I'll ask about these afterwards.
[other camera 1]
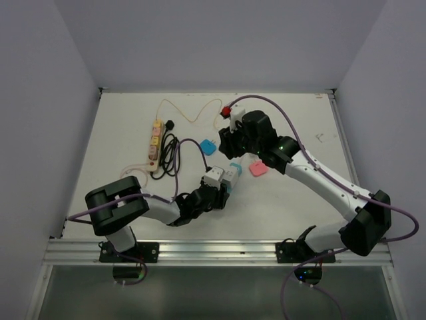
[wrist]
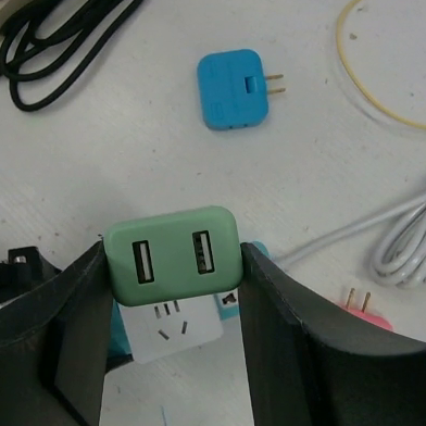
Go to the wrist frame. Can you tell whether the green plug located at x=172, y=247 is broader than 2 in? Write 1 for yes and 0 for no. 0
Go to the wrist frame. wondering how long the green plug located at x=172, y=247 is 1.6 in
